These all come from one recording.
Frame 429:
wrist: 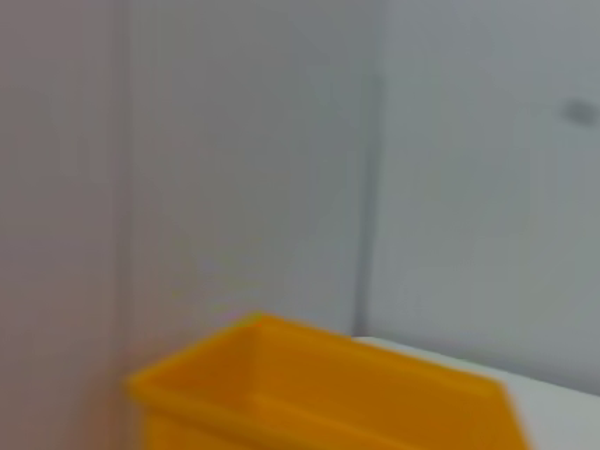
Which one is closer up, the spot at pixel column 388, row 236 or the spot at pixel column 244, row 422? Out of the spot at pixel column 388, row 236 and the spot at pixel column 244, row 422, closest to the camera is the spot at pixel column 244, row 422.
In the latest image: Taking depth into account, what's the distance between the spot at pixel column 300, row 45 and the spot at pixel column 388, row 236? Measured point to point, the spot at pixel column 300, row 45 and the spot at pixel column 388, row 236 are 27.6 cm apart.
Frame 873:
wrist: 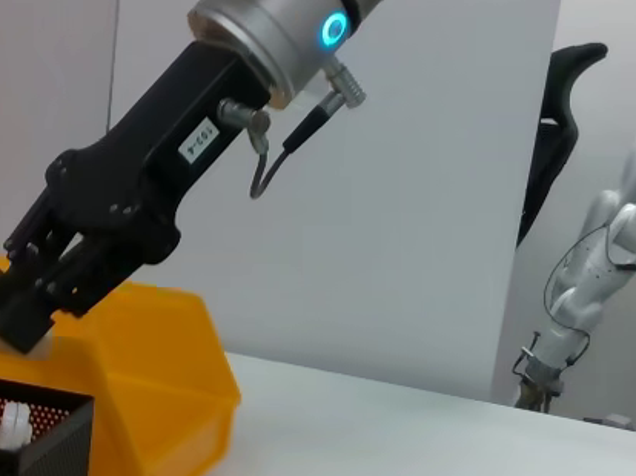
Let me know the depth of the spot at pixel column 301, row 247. The z-distance from the camera to the spot at pixel column 301, row 247 is 89.1 cm.
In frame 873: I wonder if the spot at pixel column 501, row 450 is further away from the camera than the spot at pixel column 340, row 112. no
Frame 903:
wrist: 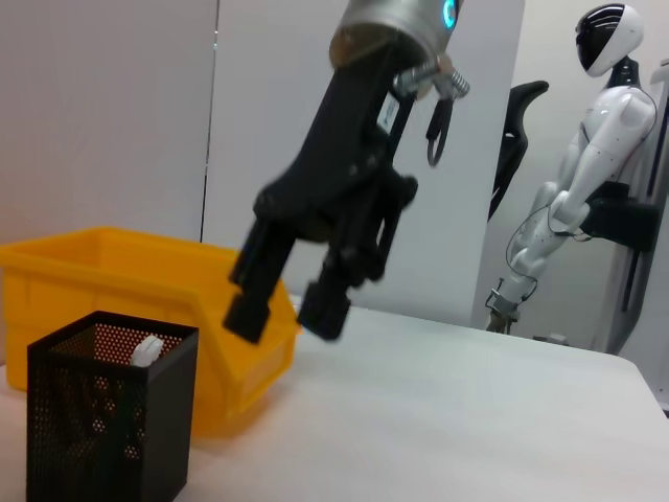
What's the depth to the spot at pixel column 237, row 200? Relative to the camera, the spot at pixel column 237, row 200 sits at a depth of 90.6 cm.
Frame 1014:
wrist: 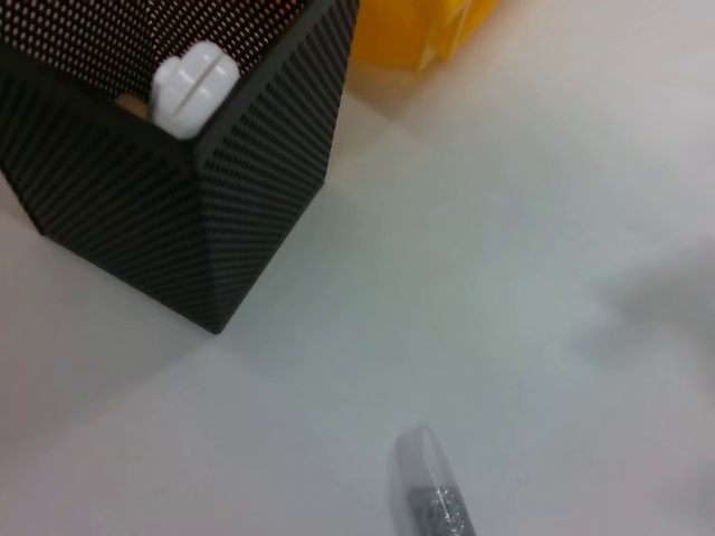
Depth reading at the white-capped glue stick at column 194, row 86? Along the camera's viewing axis, the white-capped glue stick at column 194, row 86 is 11.7 cm out.
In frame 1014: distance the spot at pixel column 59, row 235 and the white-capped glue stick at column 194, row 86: Measured in 3D, the distance from the spot at pixel column 59, row 235 to the white-capped glue stick at column 194, row 86 is 12.1 cm.
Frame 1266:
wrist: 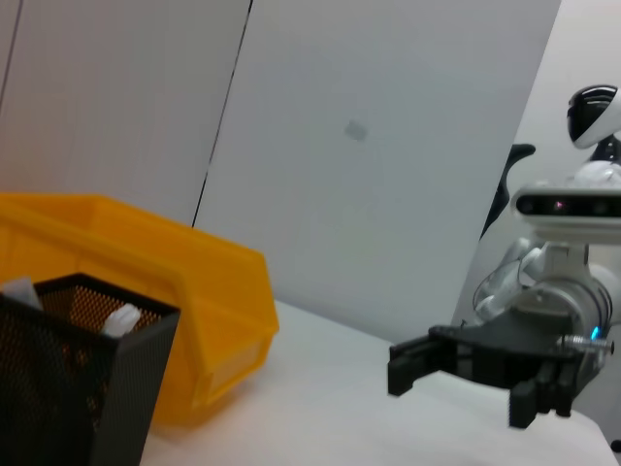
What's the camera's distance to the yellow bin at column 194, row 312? Seen from the camera, the yellow bin at column 194, row 312 lies at a depth of 40.4 cm.
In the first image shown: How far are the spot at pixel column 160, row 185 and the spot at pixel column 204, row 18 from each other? The spot at pixel column 160, row 185 and the spot at pixel column 204, row 18 sit about 11.0 cm from each other.
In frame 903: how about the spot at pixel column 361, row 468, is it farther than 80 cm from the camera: no
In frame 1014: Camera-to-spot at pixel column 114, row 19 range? In camera coordinates, the spot at pixel column 114, row 19 has a depth of 20.4 cm.
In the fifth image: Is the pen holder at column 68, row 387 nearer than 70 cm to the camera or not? yes
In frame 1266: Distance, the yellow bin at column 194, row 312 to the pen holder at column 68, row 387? As the crow flies, the yellow bin at column 194, row 312 to the pen holder at column 68, row 387 is 11.7 cm.
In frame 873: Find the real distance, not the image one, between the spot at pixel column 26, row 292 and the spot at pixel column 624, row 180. The straight-line distance between the spot at pixel column 26, row 292 and the spot at pixel column 624, row 180 is 199.5 cm.
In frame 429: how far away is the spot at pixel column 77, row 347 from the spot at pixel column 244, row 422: Going straight from the spot at pixel column 244, row 422 to the spot at pixel column 77, row 347 covers 11.4 cm.
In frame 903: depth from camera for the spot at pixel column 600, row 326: Looking through the camera, the spot at pixel column 600, row 326 is about 213.6 cm away.
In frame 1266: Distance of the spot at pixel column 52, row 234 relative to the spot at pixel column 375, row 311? In the real scene, the spot at pixel column 375, row 311 and the spot at pixel column 52, row 234 are separated by 50.9 cm, point to point.
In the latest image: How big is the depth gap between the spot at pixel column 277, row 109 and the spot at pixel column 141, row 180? How much farther the spot at pixel column 277, row 109 is than the spot at pixel column 141, row 180 from the camera: 12.5 cm.
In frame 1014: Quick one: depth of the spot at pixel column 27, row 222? The distance from the camera to the spot at pixel column 27, row 222 is 23.0 cm.
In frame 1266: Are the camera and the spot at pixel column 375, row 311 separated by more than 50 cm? yes
